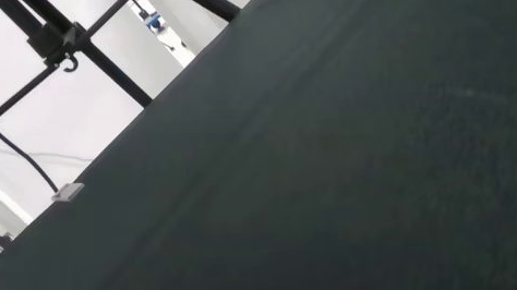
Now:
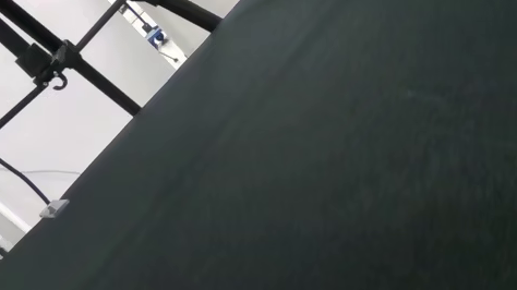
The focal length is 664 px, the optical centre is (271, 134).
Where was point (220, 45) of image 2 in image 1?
[240, 36]
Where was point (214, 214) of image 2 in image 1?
[248, 207]
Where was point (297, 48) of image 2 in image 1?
[327, 43]
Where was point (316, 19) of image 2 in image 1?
[347, 14]
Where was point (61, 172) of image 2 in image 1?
[56, 155]
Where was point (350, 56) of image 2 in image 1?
[389, 54]
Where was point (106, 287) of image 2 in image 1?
[133, 275]
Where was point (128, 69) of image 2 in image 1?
[127, 54]
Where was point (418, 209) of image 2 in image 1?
[481, 214]
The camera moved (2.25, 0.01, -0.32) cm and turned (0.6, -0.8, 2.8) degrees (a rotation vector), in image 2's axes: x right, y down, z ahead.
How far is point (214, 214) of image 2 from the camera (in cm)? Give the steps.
Match in image 1: (248, 207)
Lens distortion: small
With the camera's turn undone = (248, 207) rotated by (-0.6, 0.8, -2.8) degrees = (261, 215)
Shift in x = 261 - 214 = 47 px
Pixels from centre = 261 - 271 = -10 px
Depth = (focal length · move right - pixels from centre · move ahead) / shift = (664 · 2.25 - (-10) · (-0.32)) / 47 = (1494 - 3.2) / 47 = 1490.8 / 47 = 31.7 cm
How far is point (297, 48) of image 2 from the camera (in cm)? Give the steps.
Match in image 1: (327, 43)
Lens distortion: small
With the camera's turn undone = (327, 43) rotated by (-0.6, 0.8, -2.8) degrees = (332, 47)
Shift in x = 332 - 297 = 35 px
Pixels from centre = 332 - 271 = 61 px
Depth = (focal length · move right - pixels from centre · move ahead) / shift = (664 · 2.25 - 61 · (-0.32)) / 35 = (1494 - (-19.52)) / 35 = 1513.52 / 35 = 43.2 cm
